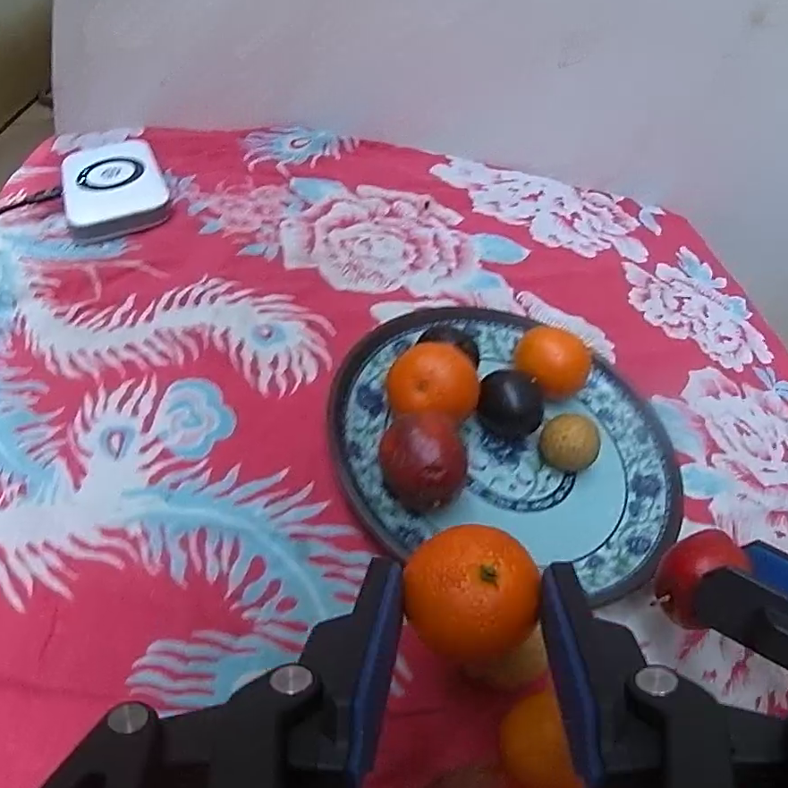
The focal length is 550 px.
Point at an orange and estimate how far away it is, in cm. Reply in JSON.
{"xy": [472, 591], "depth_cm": 11.6}
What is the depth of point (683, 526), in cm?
22.3
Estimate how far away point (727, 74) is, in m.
0.356
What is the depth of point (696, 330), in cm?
34.0
